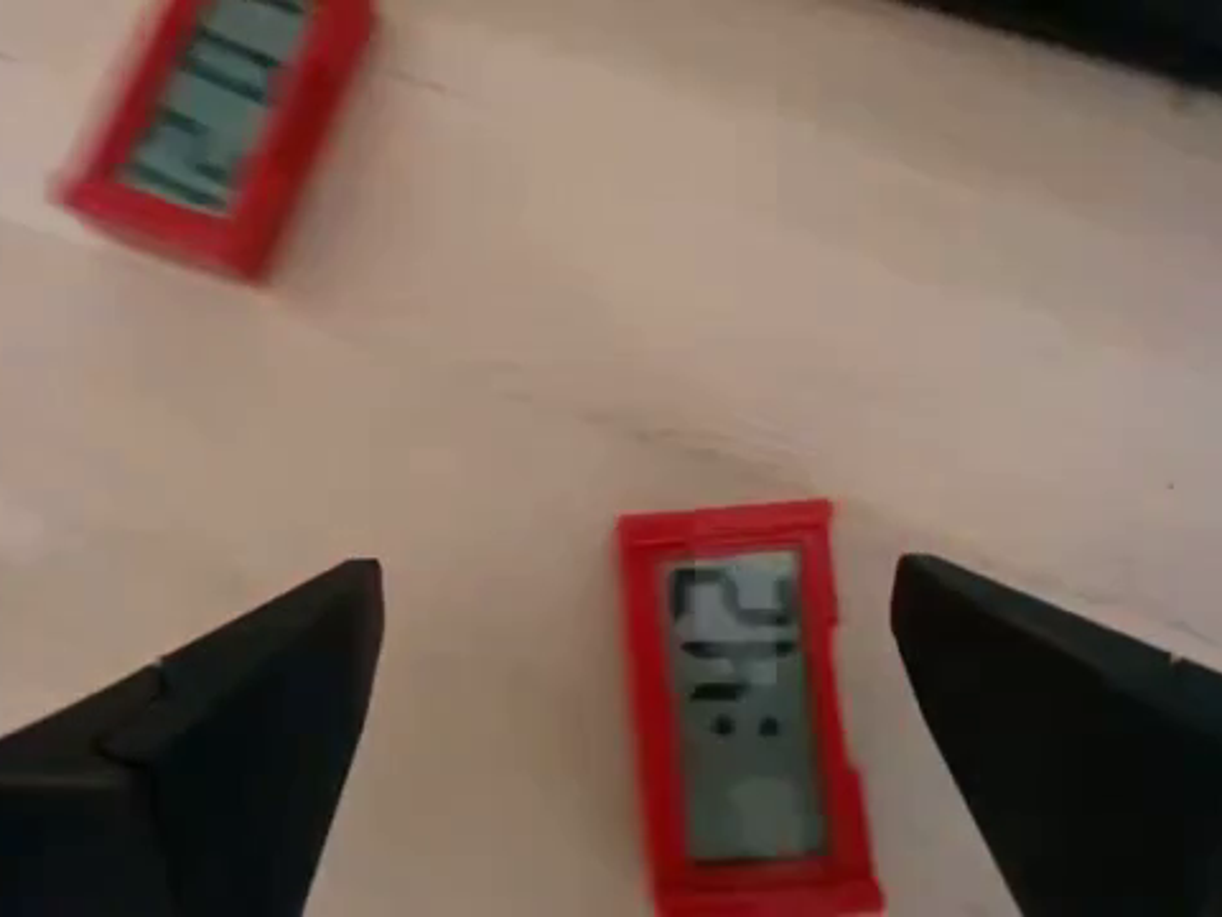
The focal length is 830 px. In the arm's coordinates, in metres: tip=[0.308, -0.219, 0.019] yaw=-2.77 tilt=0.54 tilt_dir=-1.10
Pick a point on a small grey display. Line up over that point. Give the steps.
Small grey display: at (757, 818)
Where the gripper would land: (644, 598)
Error right in the picture: about 0.016 m
Error up in the picture: about -0.032 m
Picture right, in the arm's axes = (cos(yaw), sin(yaw)) = (cos(-2.77), sin(-2.77)) = (-0.932, -0.363)
Picture up, in the arm's axes = (-sin(yaw), cos(yaw)) = (0.363, -0.932)
Move = error right * picture right + error up * picture up = 0.016 * (-0.932, -0.363) + (-0.032) * (0.363, -0.932) = (-0.027, 0.024) m
New position = tip + move = (0.308, -0.219) + (-0.027, 0.024) = (0.281, -0.195) m
Length of the move = sqrt((-0.027)^2 + 0.024^2) = 0.036 m
Lined up before moving (within 0.02 m)? 0.036 >= 0.02, so no
